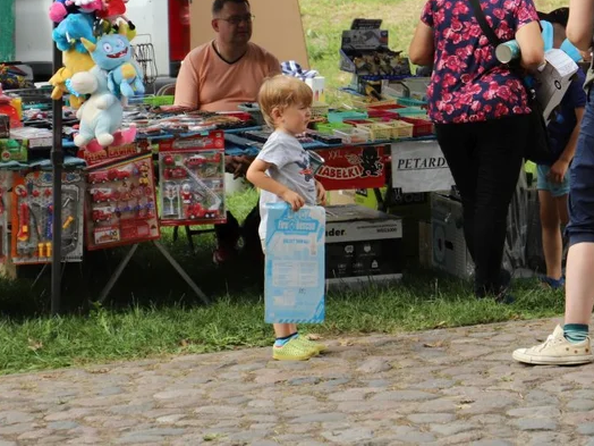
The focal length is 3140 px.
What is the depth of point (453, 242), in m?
14.391
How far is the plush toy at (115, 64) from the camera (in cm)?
1203.1
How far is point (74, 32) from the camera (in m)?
11.883
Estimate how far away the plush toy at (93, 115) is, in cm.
1201.6
